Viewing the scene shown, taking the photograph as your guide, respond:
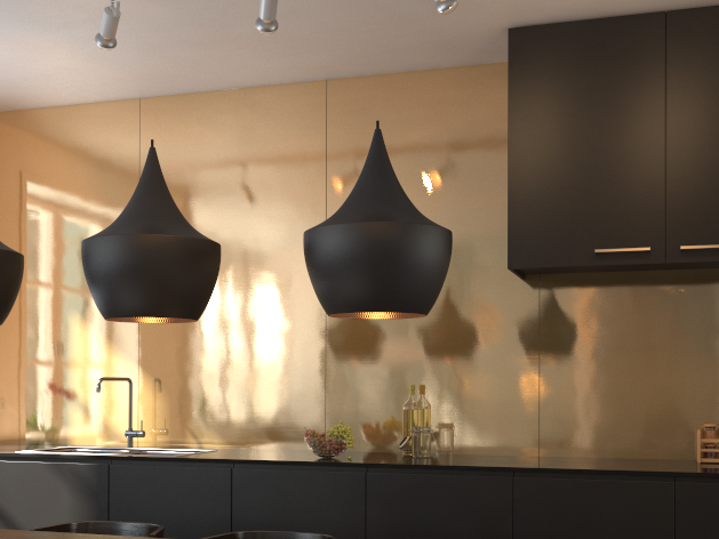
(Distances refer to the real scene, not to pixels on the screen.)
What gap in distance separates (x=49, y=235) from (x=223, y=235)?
107 centimetres

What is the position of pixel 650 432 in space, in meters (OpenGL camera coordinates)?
(1.34, -0.75, -4.64)

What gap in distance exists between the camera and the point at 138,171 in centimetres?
556

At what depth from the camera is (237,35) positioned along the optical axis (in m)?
4.65

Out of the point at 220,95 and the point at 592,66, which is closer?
the point at 592,66

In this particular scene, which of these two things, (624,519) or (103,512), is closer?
(624,519)

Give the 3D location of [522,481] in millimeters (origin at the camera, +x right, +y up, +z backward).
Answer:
(669, -866, -4090)

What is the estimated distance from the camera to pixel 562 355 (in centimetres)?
479

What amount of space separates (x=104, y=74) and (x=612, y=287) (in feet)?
8.92

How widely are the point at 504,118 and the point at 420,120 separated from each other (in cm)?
42

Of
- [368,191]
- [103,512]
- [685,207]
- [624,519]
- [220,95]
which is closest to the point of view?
[368,191]

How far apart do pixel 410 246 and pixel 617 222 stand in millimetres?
1949

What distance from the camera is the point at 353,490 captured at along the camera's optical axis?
14.1 feet

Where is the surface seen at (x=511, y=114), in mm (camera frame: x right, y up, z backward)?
(658, 665, -4513)

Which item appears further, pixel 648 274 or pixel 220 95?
pixel 220 95

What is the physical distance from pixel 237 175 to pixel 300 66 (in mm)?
673

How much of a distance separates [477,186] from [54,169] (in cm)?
240

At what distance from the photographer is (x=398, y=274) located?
2.64 m

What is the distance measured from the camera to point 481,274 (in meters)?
4.95

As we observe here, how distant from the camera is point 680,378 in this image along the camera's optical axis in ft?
15.2

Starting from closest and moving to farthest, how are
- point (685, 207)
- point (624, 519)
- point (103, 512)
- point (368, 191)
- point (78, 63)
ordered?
point (368, 191), point (624, 519), point (685, 207), point (103, 512), point (78, 63)

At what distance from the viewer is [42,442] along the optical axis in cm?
555

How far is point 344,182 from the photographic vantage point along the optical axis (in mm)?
5208
